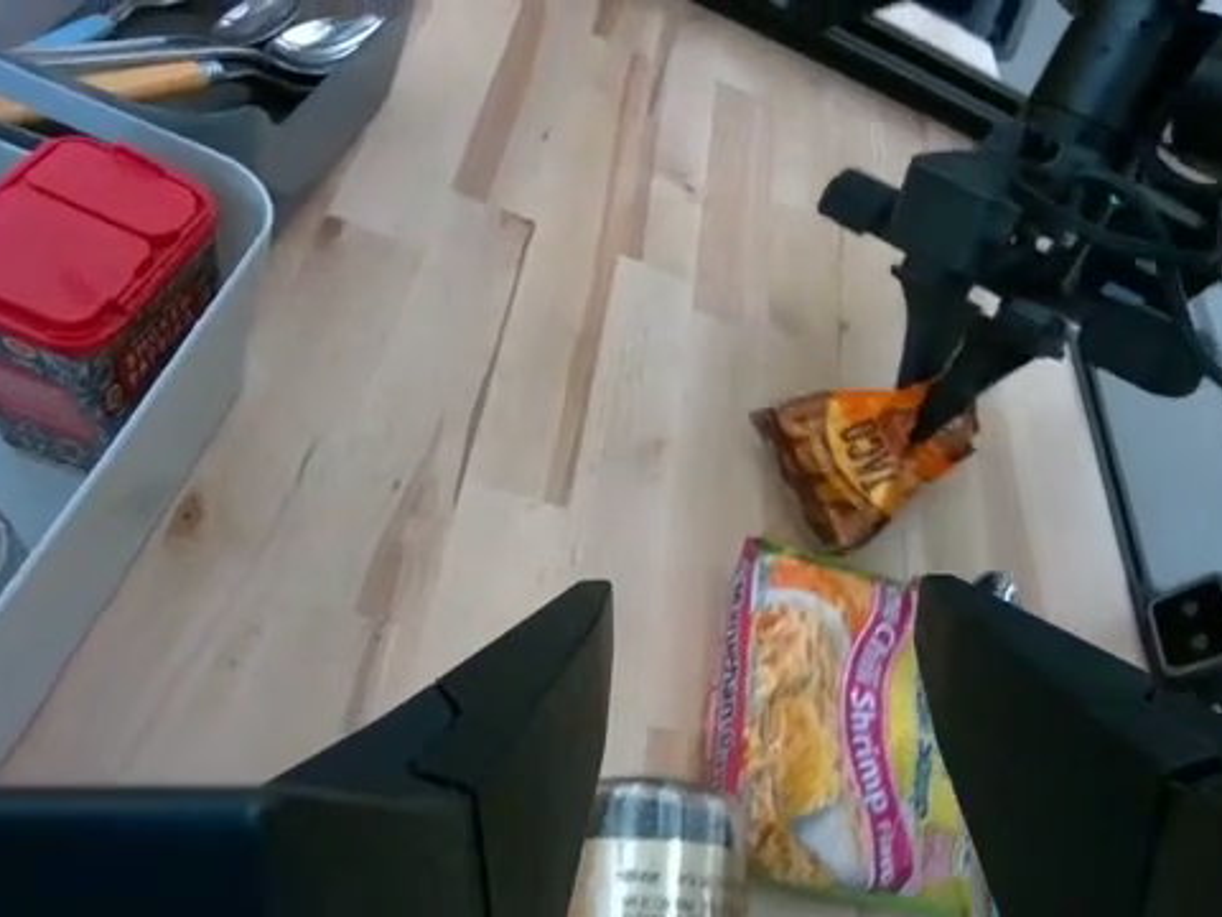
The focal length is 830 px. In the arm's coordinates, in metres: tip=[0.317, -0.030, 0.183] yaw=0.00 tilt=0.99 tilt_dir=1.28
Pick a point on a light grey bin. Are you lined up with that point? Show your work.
Light grey bin: pixel (85, 518)
Spot straight below the gripper: (477, 839)
Gap right in the picture: about -0.117 m
Gap up in the picture: about 0.053 m
Picture right, in the arm's axes = (cos(yaw), sin(yaw)) = (cos(0.00), sin(0.00)) = (1.000, 0.000)
Picture up, in the arm's axes = (-sin(yaw), cos(yaw)) = (0.000, 1.000)
Move = gap right * picture right + gap up * picture up = -0.117 * (1.000, 0.000) + 0.053 * (0.000, 1.000) = (-0.117, 0.053) m
Target = tip + move = (0.317, -0.030) + (-0.117, 0.053) = (0.200, 0.023) m
Distance to move = sqrt((-0.117)^2 + 0.053^2) = 0.128 m
Lined up (within 0.02 m)? 0.128 >= 0.02, so no
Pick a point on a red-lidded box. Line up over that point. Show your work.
Red-lidded box: pixel (62, 276)
Spot straight below the gripper: (477, 839)
Gap right in the picture: about -0.140 m
Gap up in the picture: about 0.111 m
Picture right, in the arm's axes = (cos(yaw), sin(yaw)) = (cos(0.00), sin(0.00)) = (1.000, 0.000)
Picture up, in the arm's axes = (-sin(yaw), cos(yaw)) = (0.000, 1.000)
Move = gap right * picture right + gap up * picture up = -0.140 * (1.000, 0.000) + 0.111 * (0.000, 1.000) = (-0.140, 0.111) m
Target = tip + move = (0.317, -0.030) + (-0.140, 0.111) = (0.177, 0.081) m
Distance to move = sqrt((-0.140)^2 + 0.111^2) = 0.179 m
Already lined up (within 0.02 m)? 0.179 >= 0.02, so no
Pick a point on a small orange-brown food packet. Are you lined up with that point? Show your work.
Small orange-brown food packet: pixel (854, 469)
Spot straight below the gripper: (477, 839)
Gap right in the picture: about 0.143 m
Gap up in the picture: about 0.162 m
Picture right, in the arm's axes = (cos(yaw), sin(yaw)) = (cos(0.00), sin(0.00)) = (1.000, 0.000)
Picture up, in the arm's axes = (-sin(yaw), cos(yaw)) = (0.000, 1.000)
Move = gap right * picture right + gap up * picture up = 0.143 * (1.000, 0.000) + 0.162 * (0.000, 1.000) = (0.143, 0.162) m
Target = tip + move = (0.317, -0.030) + (0.143, 0.162) = (0.460, 0.132) m
Distance to move = sqrt(0.143^2 + 0.162^2) = 0.216 m
Lined up (within 0.02 m)? 0.216 >= 0.02, so no
